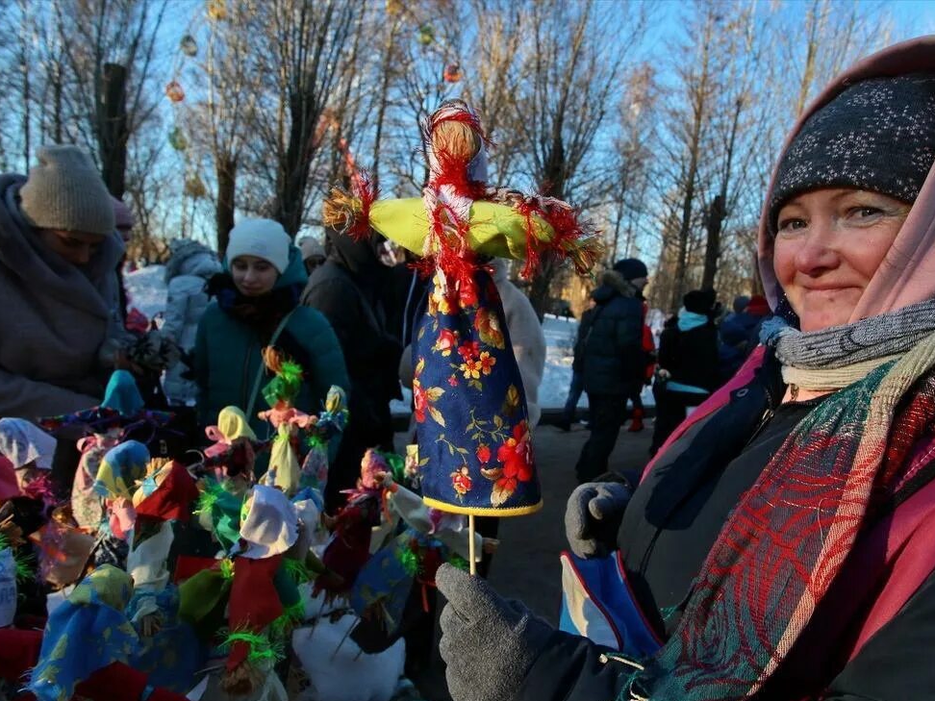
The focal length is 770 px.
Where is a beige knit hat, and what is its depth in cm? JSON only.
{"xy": [66, 192], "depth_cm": 144.3}
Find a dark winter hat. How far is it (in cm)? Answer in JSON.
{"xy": [870, 139], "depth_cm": 68.4}
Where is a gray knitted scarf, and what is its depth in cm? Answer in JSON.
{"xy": [897, 325], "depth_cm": 62.8}
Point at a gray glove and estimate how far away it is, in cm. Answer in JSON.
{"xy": [486, 643], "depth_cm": 66.4}
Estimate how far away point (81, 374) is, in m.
1.557
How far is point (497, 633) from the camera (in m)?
0.663
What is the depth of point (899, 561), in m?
0.578
